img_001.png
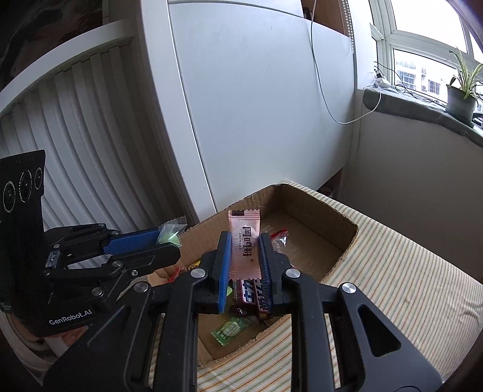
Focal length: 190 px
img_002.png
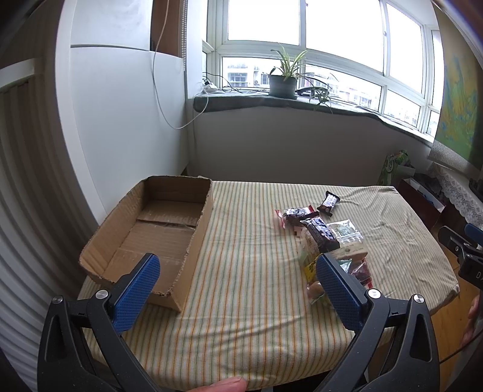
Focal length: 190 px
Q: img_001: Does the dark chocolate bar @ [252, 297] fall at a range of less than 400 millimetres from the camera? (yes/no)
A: Yes.
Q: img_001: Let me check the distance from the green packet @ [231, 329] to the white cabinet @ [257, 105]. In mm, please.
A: 342 millimetres.
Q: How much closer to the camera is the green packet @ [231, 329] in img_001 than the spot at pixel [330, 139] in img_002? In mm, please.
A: 610 millimetres.
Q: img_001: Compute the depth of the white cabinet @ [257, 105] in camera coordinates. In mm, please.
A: 304 millimetres.
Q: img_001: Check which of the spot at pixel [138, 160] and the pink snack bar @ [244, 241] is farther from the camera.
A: The spot at pixel [138, 160].
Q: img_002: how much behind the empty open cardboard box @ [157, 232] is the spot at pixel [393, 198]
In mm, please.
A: 105 millimetres.
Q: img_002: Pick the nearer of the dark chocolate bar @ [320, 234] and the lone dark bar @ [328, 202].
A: The dark chocolate bar.
